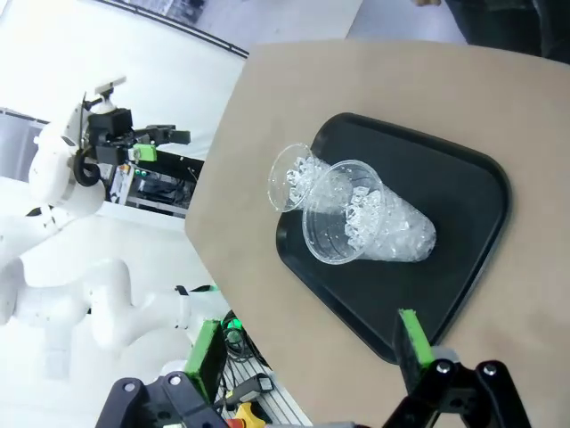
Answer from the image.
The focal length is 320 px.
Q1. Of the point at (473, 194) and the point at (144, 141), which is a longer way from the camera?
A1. the point at (144, 141)

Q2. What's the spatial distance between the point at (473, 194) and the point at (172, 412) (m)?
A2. 0.352m

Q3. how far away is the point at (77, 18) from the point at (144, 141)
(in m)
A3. 1.951m

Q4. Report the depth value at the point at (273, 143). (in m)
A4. 0.639m

